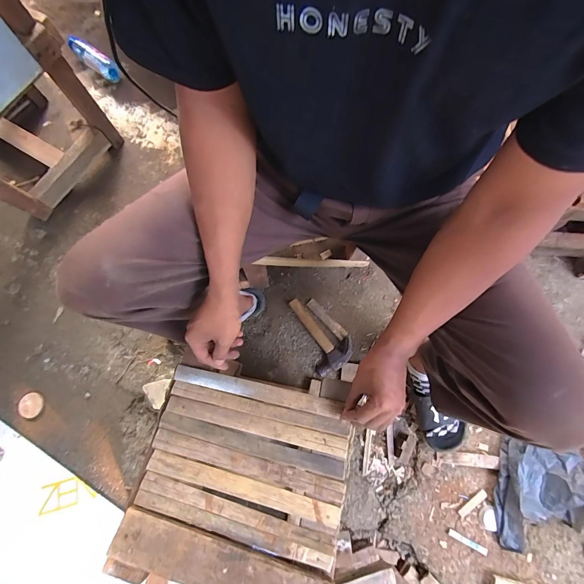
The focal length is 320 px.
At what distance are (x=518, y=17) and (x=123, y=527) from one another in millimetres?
646

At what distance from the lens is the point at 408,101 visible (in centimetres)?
23.7

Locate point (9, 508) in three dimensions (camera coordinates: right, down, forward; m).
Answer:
(-0.660, 0.506, 0.747)

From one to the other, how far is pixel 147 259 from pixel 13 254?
811 mm

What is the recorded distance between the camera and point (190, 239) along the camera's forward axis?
0.445 meters

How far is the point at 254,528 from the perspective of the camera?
46.3cm

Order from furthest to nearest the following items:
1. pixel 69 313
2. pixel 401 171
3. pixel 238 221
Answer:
pixel 69 313, pixel 238 221, pixel 401 171

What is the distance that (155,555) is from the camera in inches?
16.88

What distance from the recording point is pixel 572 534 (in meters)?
0.744

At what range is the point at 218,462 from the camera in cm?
49.6

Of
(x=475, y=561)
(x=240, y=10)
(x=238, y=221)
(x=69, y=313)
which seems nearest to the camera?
(x=240, y=10)

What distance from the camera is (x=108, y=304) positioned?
0.395 m

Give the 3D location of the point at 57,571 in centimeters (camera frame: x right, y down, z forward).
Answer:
(-52.5, 62.7, 71.7)

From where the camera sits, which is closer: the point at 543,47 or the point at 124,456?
the point at 543,47

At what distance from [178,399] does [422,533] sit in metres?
0.667

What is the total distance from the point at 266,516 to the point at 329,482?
103mm

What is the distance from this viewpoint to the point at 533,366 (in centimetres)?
35.6

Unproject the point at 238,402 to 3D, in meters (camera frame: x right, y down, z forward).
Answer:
(-0.088, 0.182, 0.525)

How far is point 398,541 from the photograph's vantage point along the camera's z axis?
0.766 meters

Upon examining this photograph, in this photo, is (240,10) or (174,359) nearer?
(240,10)

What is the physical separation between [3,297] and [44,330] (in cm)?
16.6

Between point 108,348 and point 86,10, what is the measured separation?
115.7cm

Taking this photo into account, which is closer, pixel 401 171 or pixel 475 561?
pixel 401 171
